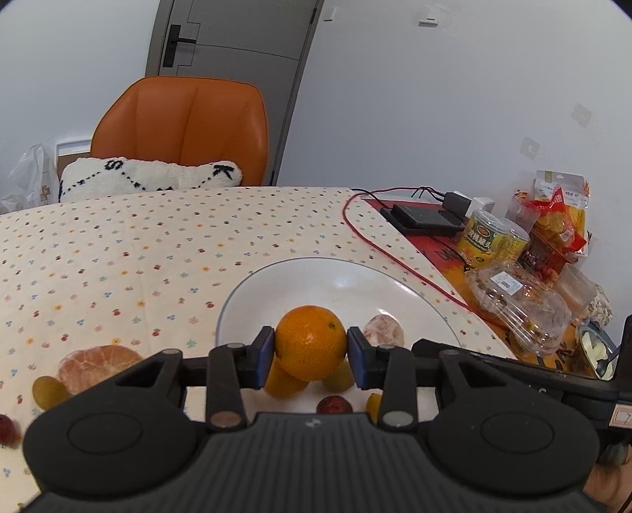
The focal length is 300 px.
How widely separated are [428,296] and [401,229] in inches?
6.30

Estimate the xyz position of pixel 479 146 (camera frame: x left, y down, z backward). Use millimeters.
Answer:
(-515, -364, -750)

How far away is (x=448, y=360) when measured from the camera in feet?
0.293

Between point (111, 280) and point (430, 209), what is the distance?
57.8 centimetres

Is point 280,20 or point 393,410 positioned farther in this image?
point 280,20

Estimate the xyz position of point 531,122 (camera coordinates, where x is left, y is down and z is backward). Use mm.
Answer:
(-615, -397, -582)

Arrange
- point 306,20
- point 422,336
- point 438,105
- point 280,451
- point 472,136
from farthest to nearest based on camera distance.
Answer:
point 306,20 > point 438,105 > point 472,136 > point 422,336 > point 280,451

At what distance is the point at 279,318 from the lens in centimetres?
24.9

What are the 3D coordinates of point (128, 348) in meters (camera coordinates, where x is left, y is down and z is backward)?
(0.146, 0.066, -0.193)

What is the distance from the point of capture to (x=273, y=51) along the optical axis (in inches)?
51.49

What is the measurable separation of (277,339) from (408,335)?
16.8 cm

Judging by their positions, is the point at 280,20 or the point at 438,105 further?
the point at 280,20

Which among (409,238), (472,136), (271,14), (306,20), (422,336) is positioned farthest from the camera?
(306,20)

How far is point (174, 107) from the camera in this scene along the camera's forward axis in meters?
0.612

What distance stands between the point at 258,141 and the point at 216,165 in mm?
109

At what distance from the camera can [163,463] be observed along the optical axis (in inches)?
1.64

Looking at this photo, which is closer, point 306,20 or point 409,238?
point 409,238

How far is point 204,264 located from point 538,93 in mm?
919

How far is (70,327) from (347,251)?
0.333 metres

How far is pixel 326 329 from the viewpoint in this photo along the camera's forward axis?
5.51 inches

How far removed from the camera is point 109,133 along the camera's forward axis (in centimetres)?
54.7

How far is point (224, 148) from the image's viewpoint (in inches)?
25.74

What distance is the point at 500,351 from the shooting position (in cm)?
28.9
